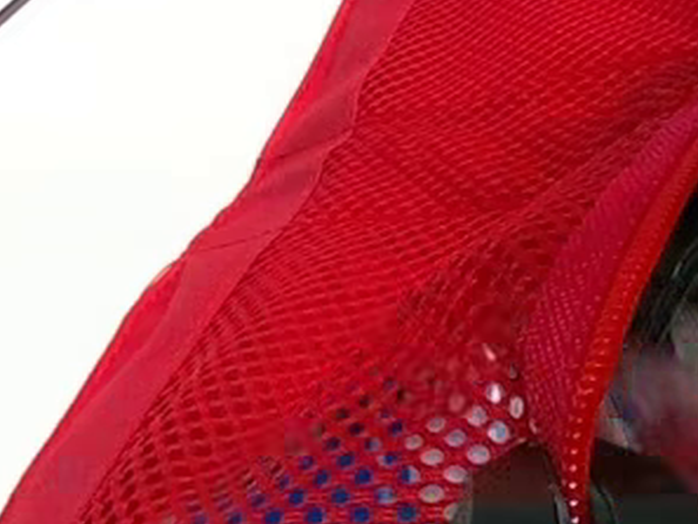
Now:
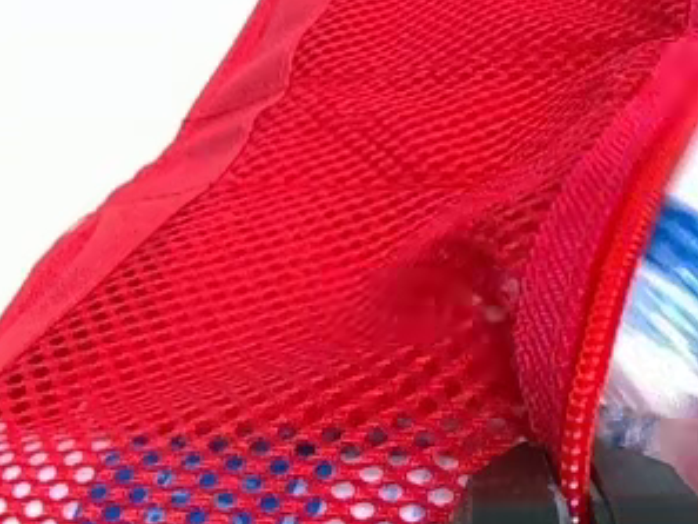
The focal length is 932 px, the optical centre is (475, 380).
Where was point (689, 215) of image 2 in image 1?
out of view
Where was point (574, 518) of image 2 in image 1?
on the gripper
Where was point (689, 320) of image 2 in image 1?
out of view
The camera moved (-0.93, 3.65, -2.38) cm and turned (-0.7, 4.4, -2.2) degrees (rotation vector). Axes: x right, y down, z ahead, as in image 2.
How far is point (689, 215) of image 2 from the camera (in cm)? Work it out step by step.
Match in image 1: out of view, so can't triangulate
Depth by eye: about 11.9 cm
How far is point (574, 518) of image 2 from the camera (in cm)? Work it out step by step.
Match in image 1: it moves with the camera, so can't triangulate
Depth by eye: about 8.0 cm
